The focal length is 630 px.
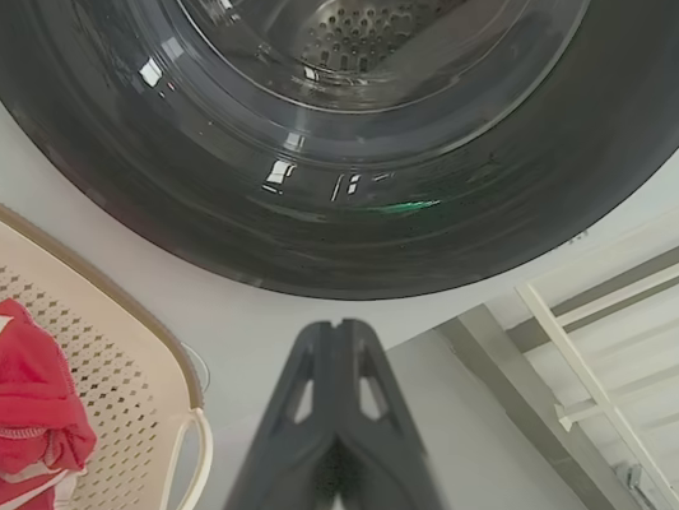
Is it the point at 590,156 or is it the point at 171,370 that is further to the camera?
the point at 171,370

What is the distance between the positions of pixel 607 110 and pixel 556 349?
1.570 metres

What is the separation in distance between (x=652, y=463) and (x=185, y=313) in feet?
6.580

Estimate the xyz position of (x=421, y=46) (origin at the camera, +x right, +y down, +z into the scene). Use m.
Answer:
(0.058, -0.147, 0.436)

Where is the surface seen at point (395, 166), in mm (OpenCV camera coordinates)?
(41, -63, 445)

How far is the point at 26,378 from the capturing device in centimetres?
43.2

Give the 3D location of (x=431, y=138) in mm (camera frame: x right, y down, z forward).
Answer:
(65, -82, 438)

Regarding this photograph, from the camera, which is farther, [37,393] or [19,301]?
[19,301]

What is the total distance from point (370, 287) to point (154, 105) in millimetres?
200

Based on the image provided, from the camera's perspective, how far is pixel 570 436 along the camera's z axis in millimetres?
1940

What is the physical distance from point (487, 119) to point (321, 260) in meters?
0.153

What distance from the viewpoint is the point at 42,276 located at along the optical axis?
509 millimetres

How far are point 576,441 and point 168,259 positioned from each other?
5.864 ft

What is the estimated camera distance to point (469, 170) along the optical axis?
1.401 feet

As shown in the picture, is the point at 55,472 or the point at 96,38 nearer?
the point at 96,38

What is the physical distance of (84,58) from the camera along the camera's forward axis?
38.8 centimetres

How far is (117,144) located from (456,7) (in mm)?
248

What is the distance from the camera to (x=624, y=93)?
0.374m

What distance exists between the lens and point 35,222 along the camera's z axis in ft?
1.627

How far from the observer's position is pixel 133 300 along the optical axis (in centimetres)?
53.9

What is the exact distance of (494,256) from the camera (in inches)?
17.48
